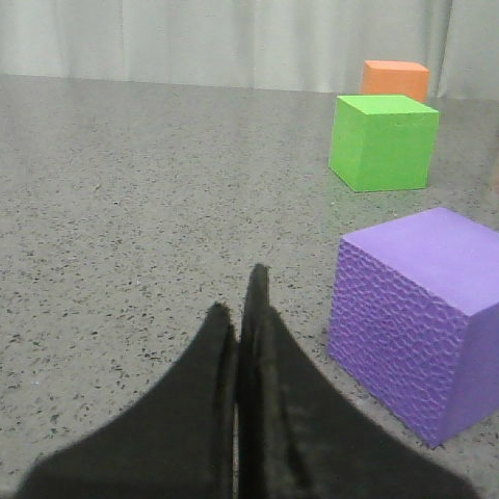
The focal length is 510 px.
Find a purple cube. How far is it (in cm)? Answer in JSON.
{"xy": [445, 313], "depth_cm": 16.6}
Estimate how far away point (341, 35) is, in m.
0.697
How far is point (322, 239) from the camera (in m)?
0.324
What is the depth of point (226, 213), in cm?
35.3
